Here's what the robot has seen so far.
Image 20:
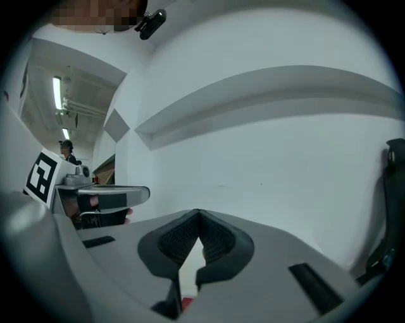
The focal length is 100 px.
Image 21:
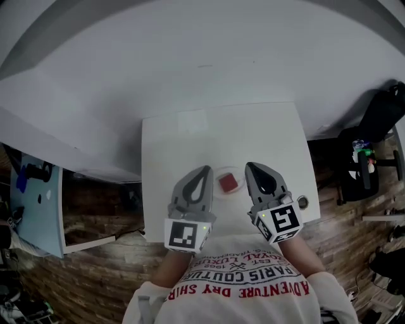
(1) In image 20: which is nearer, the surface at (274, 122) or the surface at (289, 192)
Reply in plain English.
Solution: That's the surface at (289, 192).
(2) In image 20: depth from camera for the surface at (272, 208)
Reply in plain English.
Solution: Close to 33.7 cm.
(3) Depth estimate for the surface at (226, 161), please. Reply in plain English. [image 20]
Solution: 45.1 cm, roughly.
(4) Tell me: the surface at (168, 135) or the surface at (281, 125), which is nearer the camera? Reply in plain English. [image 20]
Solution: That's the surface at (281, 125).
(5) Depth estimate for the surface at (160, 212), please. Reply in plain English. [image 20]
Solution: It's about 63.5 cm away.
